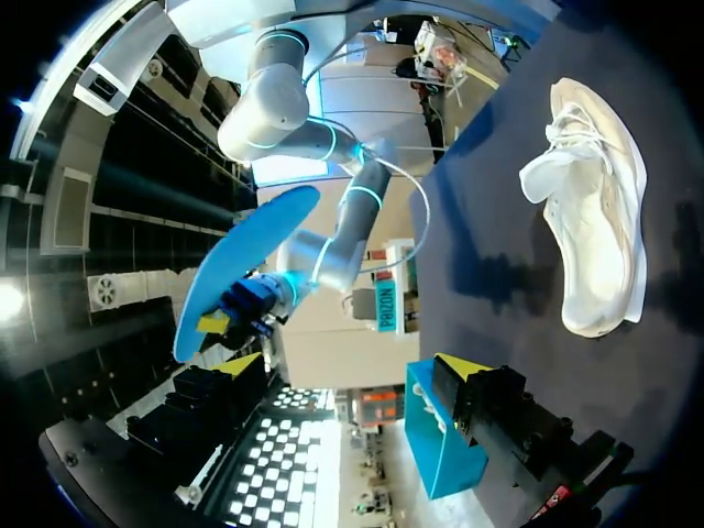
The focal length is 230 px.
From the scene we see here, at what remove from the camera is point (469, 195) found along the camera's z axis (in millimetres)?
501

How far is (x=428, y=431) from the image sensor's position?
661 millimetres

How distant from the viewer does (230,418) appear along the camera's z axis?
6.5 cm

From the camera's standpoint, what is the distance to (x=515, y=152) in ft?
0.97

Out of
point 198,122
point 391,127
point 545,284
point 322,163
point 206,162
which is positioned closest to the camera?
point 545,284

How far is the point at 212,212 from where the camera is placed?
14.751 feet

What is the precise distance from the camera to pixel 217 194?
478.9cm

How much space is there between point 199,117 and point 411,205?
5296mm

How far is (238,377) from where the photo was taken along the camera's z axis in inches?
3.04

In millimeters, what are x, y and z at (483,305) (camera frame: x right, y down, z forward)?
(313, 84, 478)

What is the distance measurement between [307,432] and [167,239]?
20.386 ft

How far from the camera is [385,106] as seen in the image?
2.05 meters

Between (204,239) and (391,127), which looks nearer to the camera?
(391,127)

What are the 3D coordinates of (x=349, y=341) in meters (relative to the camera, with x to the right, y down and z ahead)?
(-0.009, 0.806, 2.515)

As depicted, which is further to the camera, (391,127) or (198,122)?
(198,122)

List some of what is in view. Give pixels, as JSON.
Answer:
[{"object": "shoe", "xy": [594, 221]}]

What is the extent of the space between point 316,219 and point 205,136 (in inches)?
168.00

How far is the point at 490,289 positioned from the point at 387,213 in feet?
5.84
